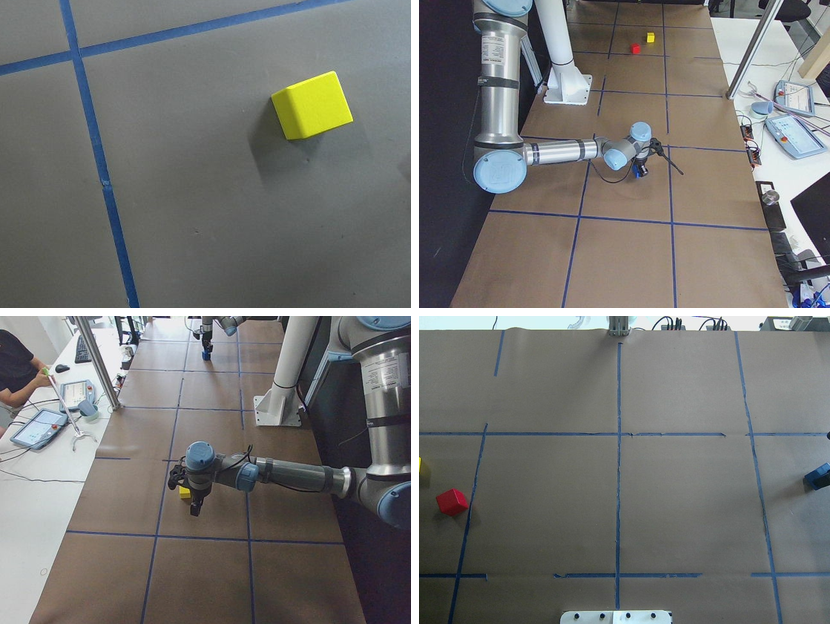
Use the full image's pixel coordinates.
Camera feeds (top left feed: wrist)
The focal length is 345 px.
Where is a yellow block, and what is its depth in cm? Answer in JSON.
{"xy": [313, 106], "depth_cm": 30.8}
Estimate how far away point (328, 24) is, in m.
0.362
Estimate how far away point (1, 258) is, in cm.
33.4
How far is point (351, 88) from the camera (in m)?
0.361
